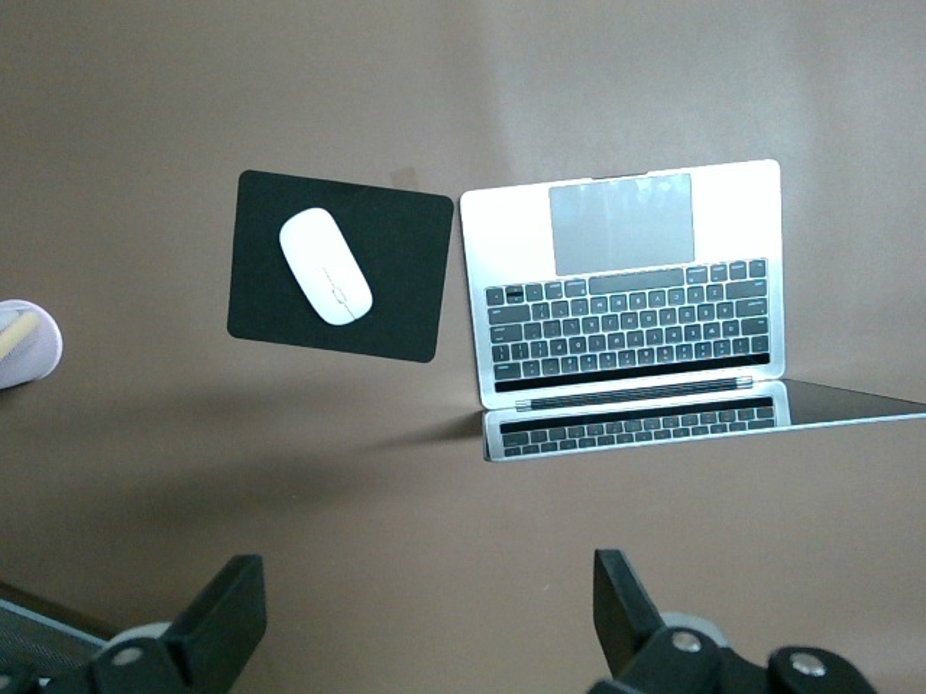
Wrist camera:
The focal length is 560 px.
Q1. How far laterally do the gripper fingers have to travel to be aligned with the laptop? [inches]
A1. right 6.5 inches

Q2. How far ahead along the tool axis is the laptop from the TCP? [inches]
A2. 15.2 inches

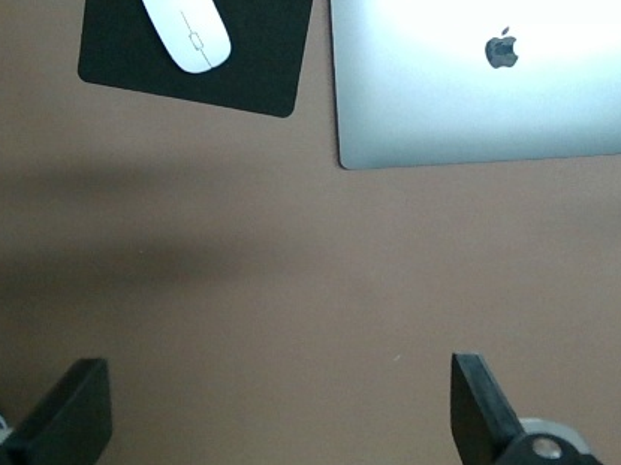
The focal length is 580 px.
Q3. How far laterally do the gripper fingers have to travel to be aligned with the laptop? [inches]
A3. right 7.2 inches

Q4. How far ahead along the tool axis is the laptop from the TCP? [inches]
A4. 14.9 inches

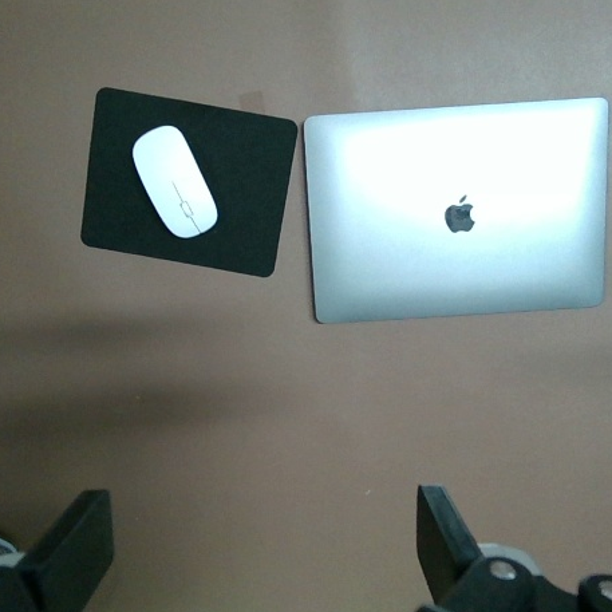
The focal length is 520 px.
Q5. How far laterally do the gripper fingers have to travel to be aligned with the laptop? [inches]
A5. right 6.4 inches

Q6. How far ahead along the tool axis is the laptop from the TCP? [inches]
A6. 14.9 inches

